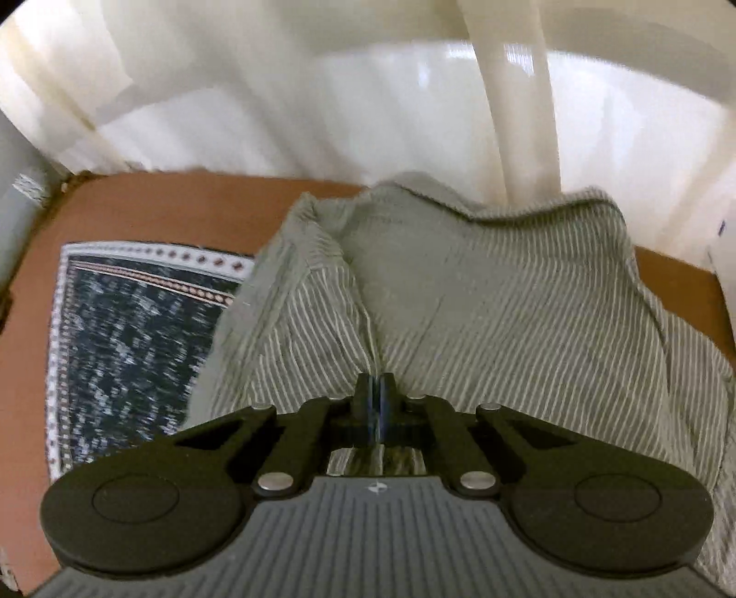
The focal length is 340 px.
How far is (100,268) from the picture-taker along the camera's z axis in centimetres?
29.7

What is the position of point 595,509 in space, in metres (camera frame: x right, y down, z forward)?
(0.037, 0.034, 0.042)

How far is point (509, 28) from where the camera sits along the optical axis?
0.397ft

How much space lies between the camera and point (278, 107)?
0.759 feet

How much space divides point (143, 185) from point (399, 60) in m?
0.413

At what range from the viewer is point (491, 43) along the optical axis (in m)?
0.133

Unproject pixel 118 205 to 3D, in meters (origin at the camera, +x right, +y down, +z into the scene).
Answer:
(-0.376, -0.149, 0.378)

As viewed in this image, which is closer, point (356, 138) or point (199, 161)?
point (356, 138)

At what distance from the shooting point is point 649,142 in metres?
0.133

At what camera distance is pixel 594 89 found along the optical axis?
0.128m

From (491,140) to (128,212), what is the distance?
1.440 ft

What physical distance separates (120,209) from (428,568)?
1.733 feet

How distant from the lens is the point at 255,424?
0.078m

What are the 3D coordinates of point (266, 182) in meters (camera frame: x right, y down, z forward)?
(-0.106, -0.120, 0.302)

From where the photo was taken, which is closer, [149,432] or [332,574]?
[332,574]

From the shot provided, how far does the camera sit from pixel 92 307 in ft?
0.884

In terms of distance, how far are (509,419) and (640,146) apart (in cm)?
18.0

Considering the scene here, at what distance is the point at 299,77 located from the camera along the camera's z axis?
199mm

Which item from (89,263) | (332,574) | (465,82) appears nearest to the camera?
(332,574)

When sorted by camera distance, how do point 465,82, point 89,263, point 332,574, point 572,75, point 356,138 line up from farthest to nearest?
point 89,263 > point 356,138 > point 465,82 > point 572,75 > point 332,574

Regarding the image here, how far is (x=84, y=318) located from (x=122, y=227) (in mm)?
138

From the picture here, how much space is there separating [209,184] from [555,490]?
0.394m

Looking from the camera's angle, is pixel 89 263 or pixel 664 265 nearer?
pixel 664 265
